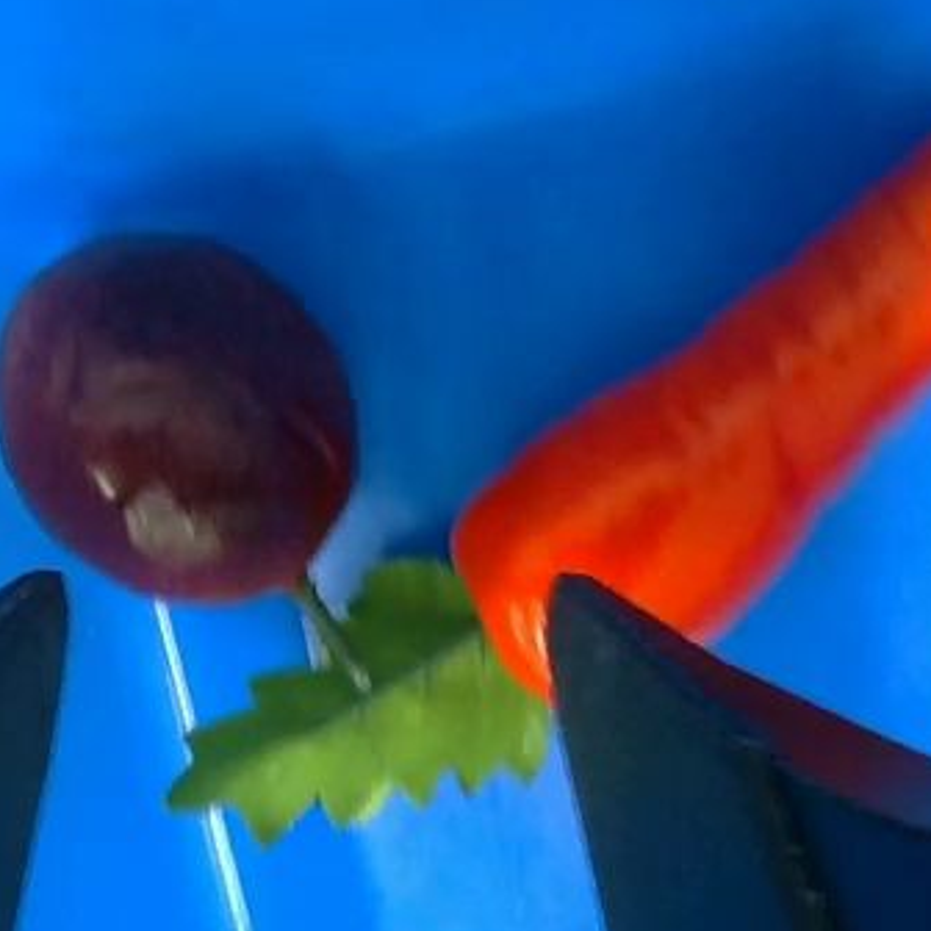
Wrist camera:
Input: Suppose I flip the picture like a mirror. Where does the orange carrot at (832, 375) land relative to the green leaf sprig at (375, 721): left or right?
Output: left
Input: If the robot's leftward approach in the camera view was meant to end in line with the orange carrot at (832, 375), which error did it make, overshot or stopped short?
Output: overshot
Input: To have a horizontal scan of the image reach the green leaf sprig at (375, 721) before the purple round at (173, 417), should it begin at the left or right edge?
Output: right
Input: Would a gripper nudging the purple round at (173, 417) straight to the image's vertical midline push it right or left?
Output: right
